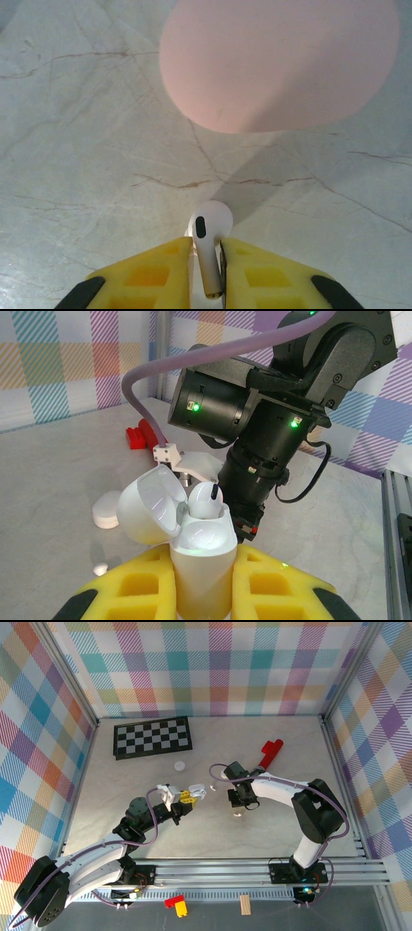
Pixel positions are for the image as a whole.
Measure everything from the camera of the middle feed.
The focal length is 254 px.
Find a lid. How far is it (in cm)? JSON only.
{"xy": [151, 504], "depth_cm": 7.2}
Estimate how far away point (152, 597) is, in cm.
5.8
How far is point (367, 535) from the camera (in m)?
0.408
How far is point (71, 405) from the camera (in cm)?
64.9
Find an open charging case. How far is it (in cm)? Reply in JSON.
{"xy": [197, 551], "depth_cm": 7.1}
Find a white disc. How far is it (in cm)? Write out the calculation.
Pixel: (105, 510)
Opposite edges: (104, 529), (107, 492)
Size in the image = sqrt((107 - 104)**2 + (529 - 492)**2) = 37 px
Physical size ~ 5.3 cm
Distance from the camera = focal length * physical size / size in the image = 254 * 5.3 / 37 = 36.4 cm
